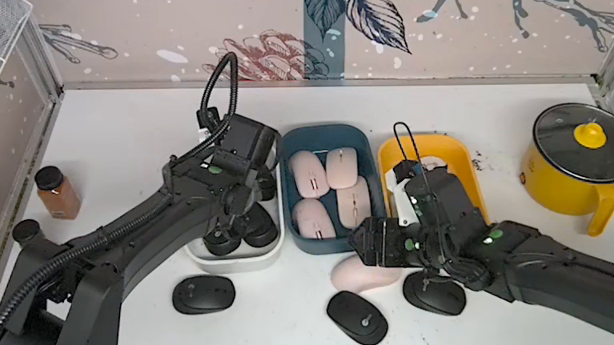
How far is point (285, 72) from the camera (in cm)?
126.6
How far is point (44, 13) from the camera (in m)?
1.14
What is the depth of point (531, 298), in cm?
60.4
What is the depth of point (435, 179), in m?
0.70
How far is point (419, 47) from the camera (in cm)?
122.2
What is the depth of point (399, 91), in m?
1.25
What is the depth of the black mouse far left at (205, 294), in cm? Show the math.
Opposite edges: (174, 294), (236, 294)
Real size ≈ 9.7 cm
Size in pixels = 236 - 174 = 62 px
Focal length ≈ 580 px
Distance = focal length × real size / size in pixels = 580 × 9.7 / 62 = 90.7 cm
